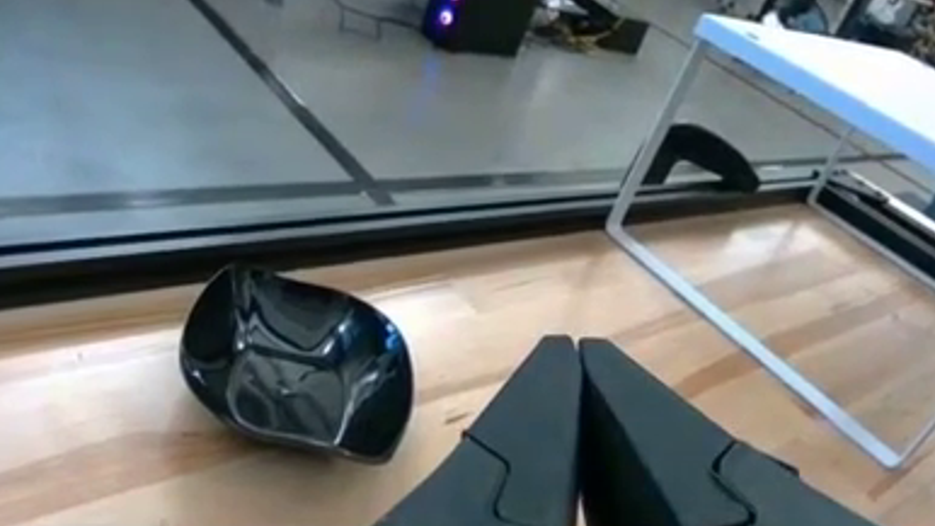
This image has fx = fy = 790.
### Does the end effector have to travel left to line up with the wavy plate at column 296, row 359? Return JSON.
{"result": true}

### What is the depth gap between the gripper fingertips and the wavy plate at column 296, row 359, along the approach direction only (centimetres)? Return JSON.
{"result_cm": 17.0}

